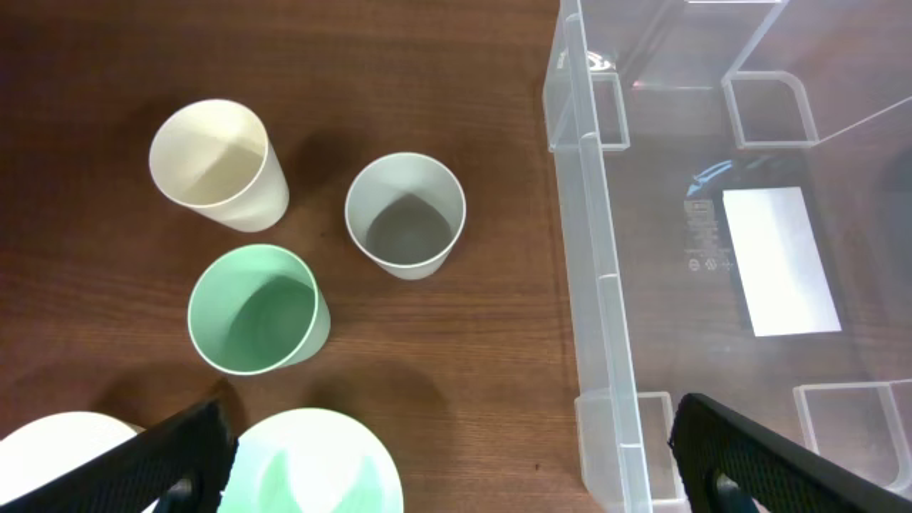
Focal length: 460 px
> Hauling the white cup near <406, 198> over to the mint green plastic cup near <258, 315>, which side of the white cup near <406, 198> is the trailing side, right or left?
Right
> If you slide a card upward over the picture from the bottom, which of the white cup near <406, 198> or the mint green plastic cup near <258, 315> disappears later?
The white cup
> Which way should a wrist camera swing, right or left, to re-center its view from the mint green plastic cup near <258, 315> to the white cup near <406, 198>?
Right
